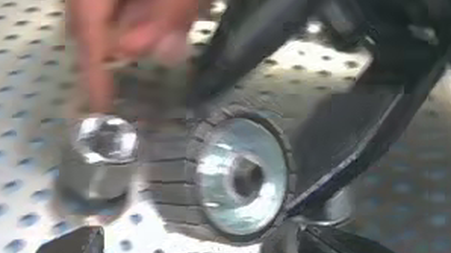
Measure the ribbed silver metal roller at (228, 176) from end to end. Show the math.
Actual size ≈ 3.6 cm
Edges: (152, 197), (293, 160)
Apparent size = √((293 - 152)² + (197 - 160)²) = 146 px
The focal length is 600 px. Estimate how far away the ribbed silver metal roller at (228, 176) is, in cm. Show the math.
Distance = focal length × actual size / apparent size = 600 × 3.6 / 146 = 14.8 cm
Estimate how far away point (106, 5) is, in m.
0.248
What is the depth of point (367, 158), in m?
0.168
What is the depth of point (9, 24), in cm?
34.8
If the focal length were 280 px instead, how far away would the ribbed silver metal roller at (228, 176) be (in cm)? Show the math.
Distance = focal length × actual size / apparent size = 280 × 3.6 / 146 = 6.9 cm
